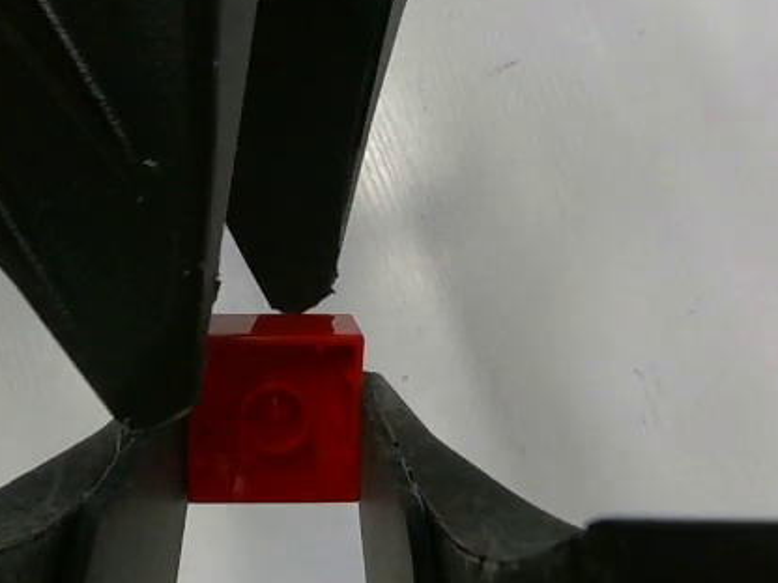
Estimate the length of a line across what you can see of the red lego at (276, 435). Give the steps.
Physical span ≈ 3.4 cm
Edge pixels: (276, 316), (276, 501)
Span in the image = 501 − 316 = 185 px
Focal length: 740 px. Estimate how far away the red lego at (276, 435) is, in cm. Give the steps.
Depth = focal length × physical span ÷ span in the image = 740 × 3.4 ÷ 185 = 13.6 cm
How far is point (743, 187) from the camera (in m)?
0.348
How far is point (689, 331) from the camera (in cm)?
34.5
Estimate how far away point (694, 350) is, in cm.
34.4
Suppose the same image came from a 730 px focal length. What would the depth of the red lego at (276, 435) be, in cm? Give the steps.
Depth = focal length × physical span ÷ span in the image = 730 × 3.4 ÷ 185 = 13.4 cm
